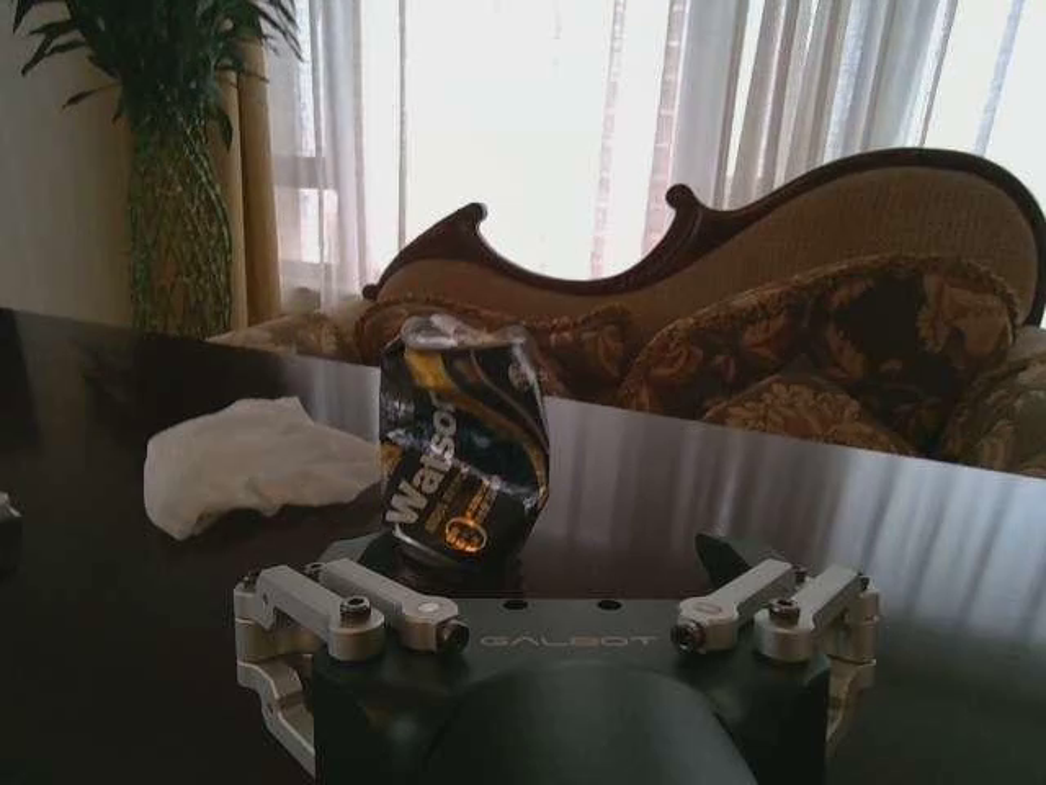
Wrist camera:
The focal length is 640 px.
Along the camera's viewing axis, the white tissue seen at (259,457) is 0.307 metres out.
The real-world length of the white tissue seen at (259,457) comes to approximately 0.102 metres.
